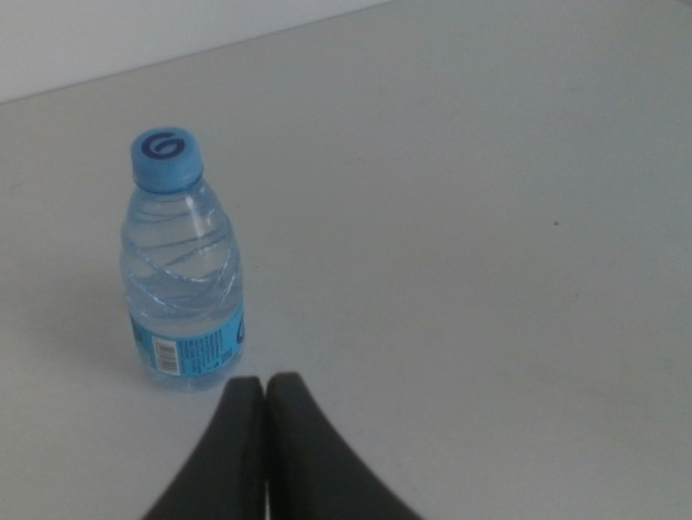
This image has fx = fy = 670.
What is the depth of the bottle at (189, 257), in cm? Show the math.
Real span ≈ 6.1 cm
Endpoints: (120, 266), (239, 252)
Apparent span = √((239 − 120)² + (266 − 252)²) = 120 px
Depth = focal length × real span ÷ apparent span = 670 × 6.1 ÷ 120 = 34.1 cm
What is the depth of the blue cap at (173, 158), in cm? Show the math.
Real span ≈ 2.9 cm
Endpoints: (132, 165), (200, 155)
Apparent span = √((200 − 132)² + (165 − 155)²) = 69 px
Depth = focal length × real span ÷ apparent span = 670 × 2.9 ÷ 69 = 28.2 cm
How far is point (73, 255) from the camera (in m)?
0.47
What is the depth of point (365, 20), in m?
0.69
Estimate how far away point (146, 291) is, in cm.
33.9
